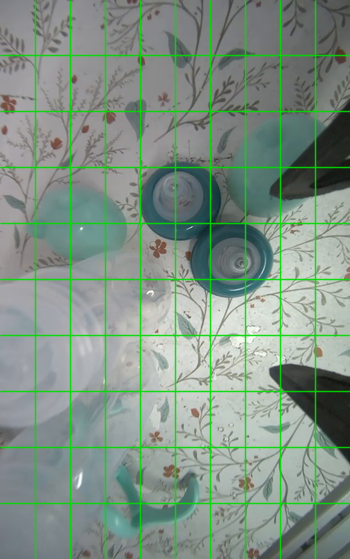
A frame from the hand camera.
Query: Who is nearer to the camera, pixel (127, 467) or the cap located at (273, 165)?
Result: The cap located at (273, 165)
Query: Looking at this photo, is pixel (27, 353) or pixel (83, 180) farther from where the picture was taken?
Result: Pixel (83, 180)
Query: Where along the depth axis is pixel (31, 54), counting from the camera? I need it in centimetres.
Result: 18.6 cm
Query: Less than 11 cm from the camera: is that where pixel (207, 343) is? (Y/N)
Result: N
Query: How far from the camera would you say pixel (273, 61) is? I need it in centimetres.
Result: 16.2 cm
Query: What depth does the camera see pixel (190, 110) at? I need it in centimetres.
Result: 17.5 cm
